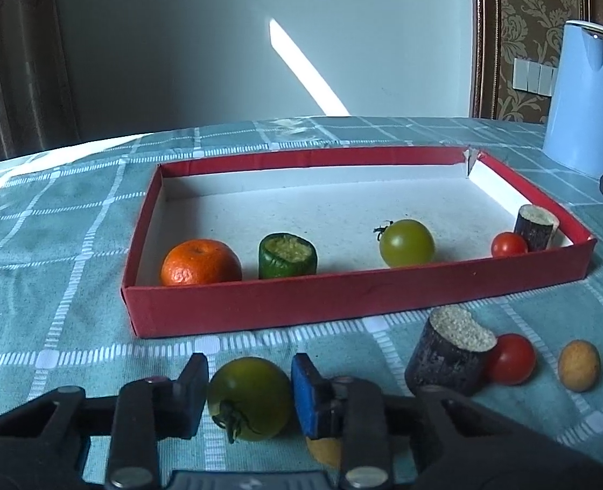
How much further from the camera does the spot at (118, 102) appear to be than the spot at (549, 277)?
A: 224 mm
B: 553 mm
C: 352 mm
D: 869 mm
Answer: D
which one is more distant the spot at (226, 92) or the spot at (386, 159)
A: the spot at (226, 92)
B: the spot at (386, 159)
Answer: A
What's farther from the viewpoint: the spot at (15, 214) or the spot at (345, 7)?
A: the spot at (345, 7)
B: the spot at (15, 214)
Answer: A
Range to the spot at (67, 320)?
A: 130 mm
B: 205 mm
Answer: B
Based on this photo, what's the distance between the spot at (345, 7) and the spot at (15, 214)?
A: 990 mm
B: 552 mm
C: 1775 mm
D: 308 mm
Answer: A
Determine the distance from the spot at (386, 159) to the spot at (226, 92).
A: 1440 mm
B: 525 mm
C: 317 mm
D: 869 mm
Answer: D
